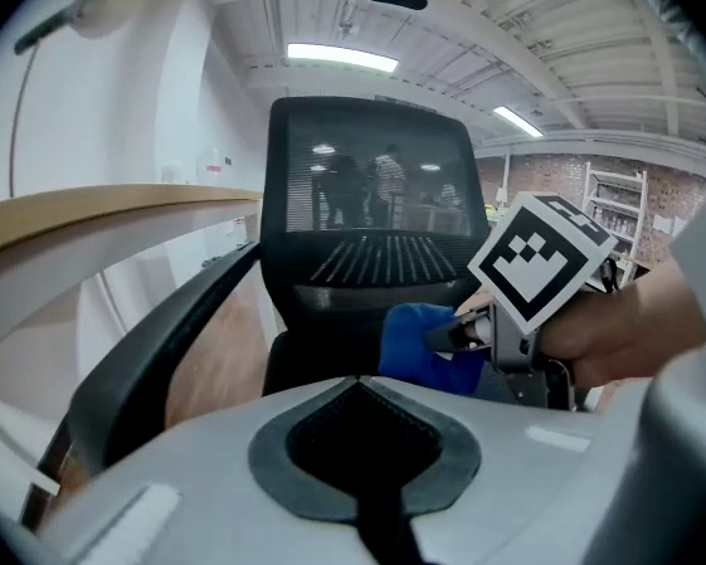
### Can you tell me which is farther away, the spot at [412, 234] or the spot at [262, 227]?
spot at [412, 234]

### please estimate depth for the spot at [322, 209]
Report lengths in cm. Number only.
33.9

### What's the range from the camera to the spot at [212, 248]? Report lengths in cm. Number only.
147.9

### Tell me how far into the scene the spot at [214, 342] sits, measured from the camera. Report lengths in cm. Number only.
94.4

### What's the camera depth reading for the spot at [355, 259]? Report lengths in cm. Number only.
36.9

